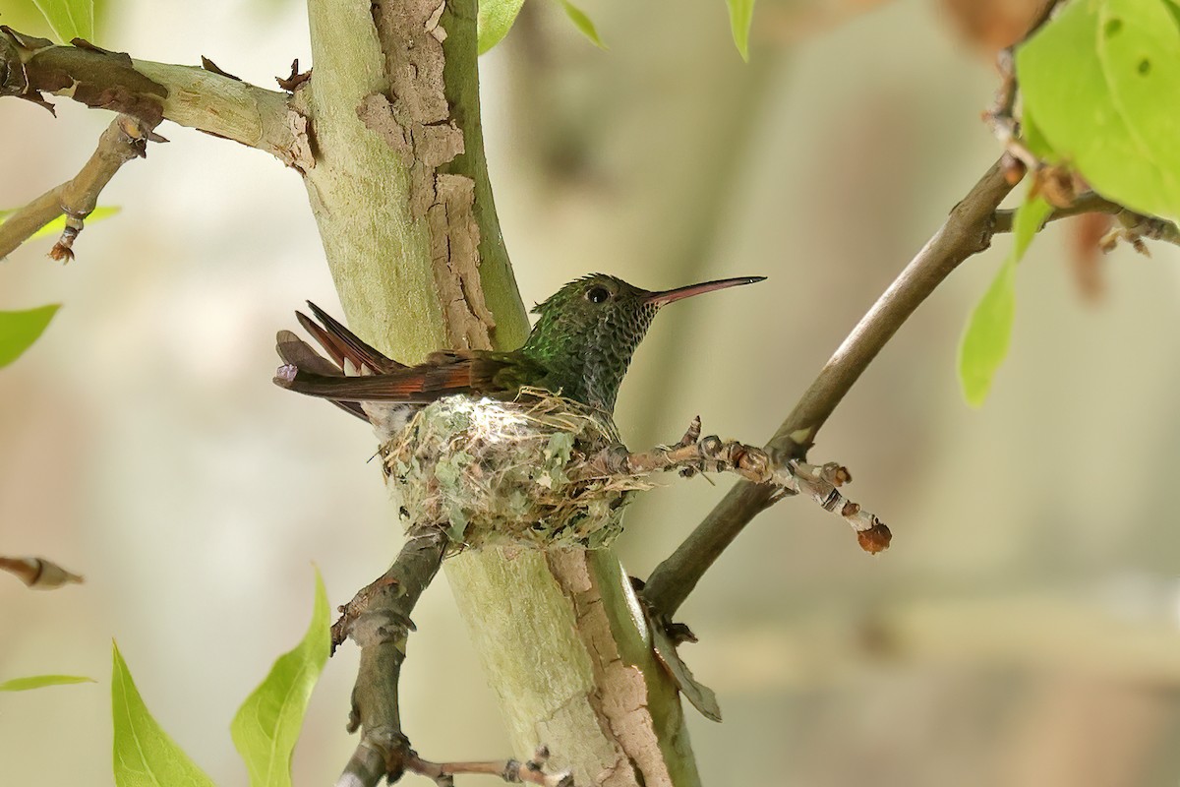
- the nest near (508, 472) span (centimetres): 4.3
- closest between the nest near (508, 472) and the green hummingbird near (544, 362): nest
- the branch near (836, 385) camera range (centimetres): 21.0
